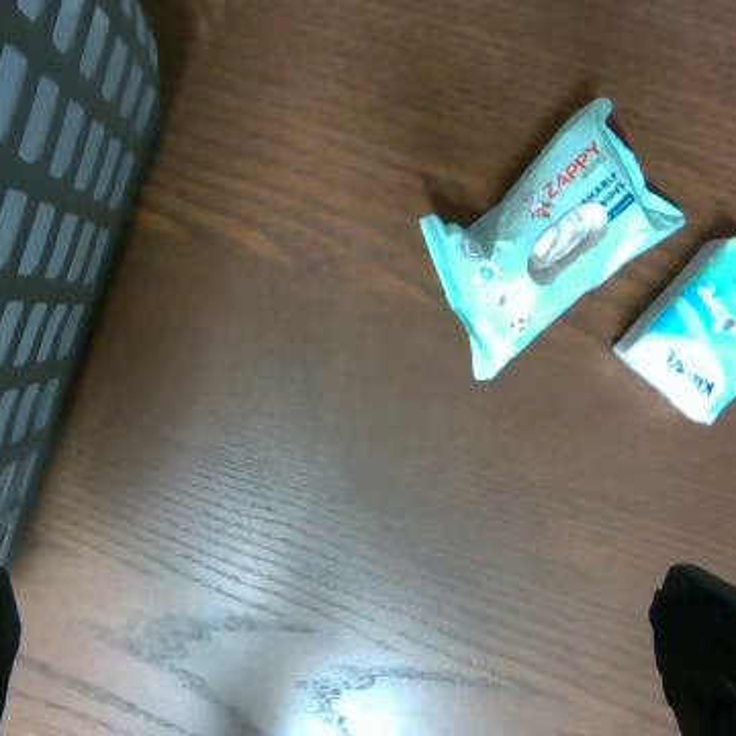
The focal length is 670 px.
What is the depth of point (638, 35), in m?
0.327
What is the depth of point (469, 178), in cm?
33.6
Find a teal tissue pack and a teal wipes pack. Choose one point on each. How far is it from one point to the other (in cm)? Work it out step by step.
Teal tissue pack: pixel (712, 330), depth ≈ 30.0 cm
Teal wipes pack: pixel (579, 217), depth ≈ 29.6 cm
Difference in the image plane ≈ 8.0 cm
Depth difference = 30.0 − 29.6 = 0.4 cm
Straight-line distance = √(difference in the image plane² + depth difference²) = √(8.0² + 0.4²) = 8.0 cm
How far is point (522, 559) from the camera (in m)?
0.341
